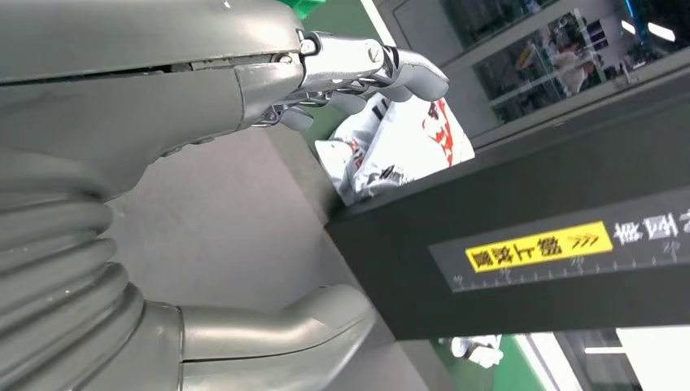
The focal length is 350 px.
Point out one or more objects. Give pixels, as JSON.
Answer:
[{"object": "black column", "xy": [528, 245]}]

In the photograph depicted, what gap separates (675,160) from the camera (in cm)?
18.5

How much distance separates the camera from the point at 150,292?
20.4cm

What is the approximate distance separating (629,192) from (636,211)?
0.51 inches

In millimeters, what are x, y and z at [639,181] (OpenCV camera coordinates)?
(166, -9, 196)

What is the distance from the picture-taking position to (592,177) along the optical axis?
206 millimetres

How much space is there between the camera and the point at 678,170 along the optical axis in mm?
186

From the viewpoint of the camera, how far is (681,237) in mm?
200

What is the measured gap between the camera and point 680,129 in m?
0.18

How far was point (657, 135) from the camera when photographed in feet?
0.60

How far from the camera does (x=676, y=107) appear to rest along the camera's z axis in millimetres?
175

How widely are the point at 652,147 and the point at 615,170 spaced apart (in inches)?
0.78

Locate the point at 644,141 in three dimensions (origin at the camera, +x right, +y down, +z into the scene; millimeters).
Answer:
(161, -30, 187)
